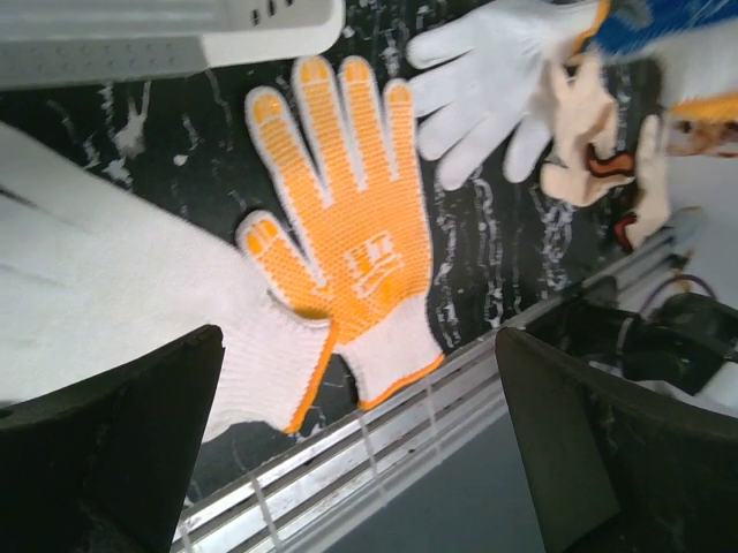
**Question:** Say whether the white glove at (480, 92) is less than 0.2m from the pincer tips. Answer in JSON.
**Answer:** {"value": false}

